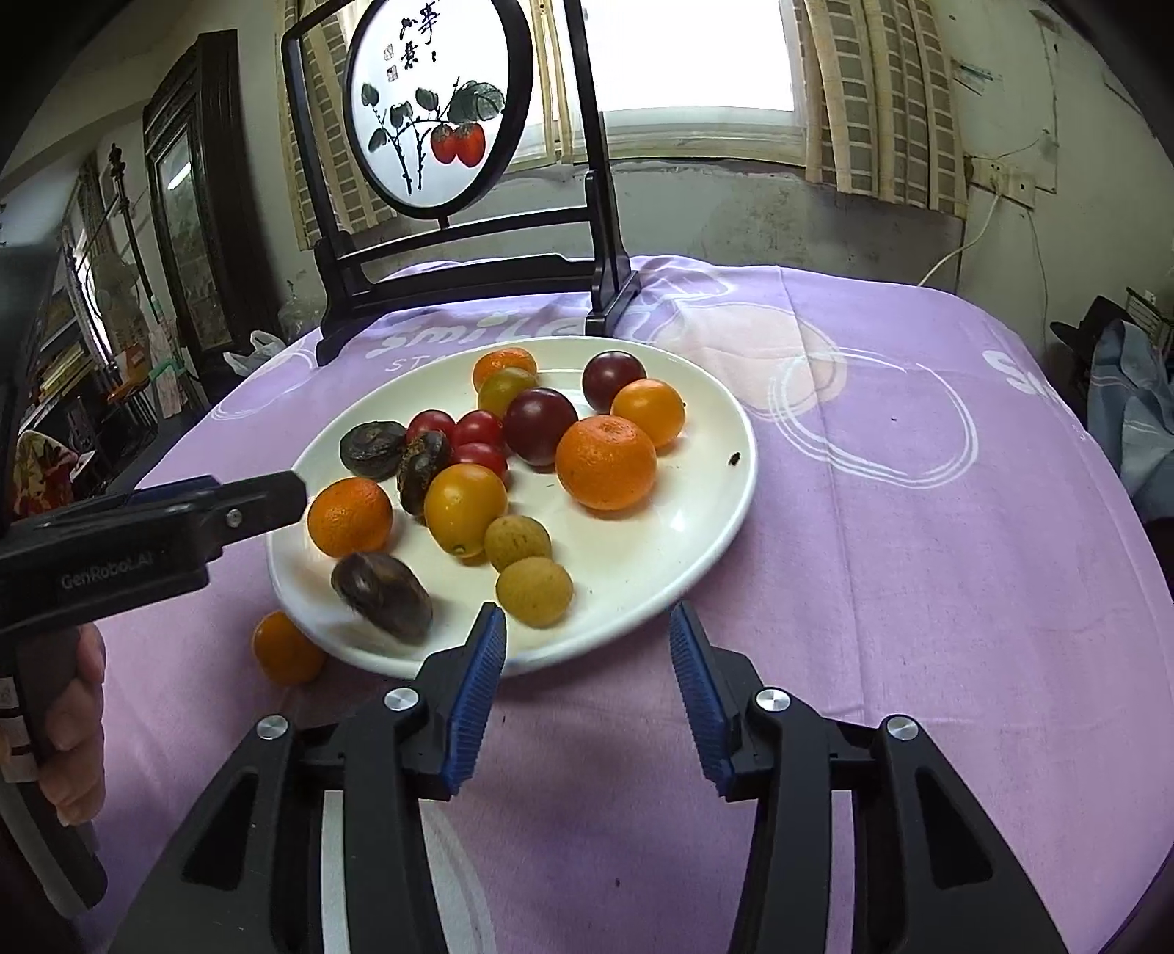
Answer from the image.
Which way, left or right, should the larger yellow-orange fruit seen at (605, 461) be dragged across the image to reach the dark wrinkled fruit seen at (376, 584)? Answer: left
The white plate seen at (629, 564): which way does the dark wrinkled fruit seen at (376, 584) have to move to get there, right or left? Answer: right
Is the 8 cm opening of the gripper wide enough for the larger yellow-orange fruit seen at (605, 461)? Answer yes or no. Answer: Yes.
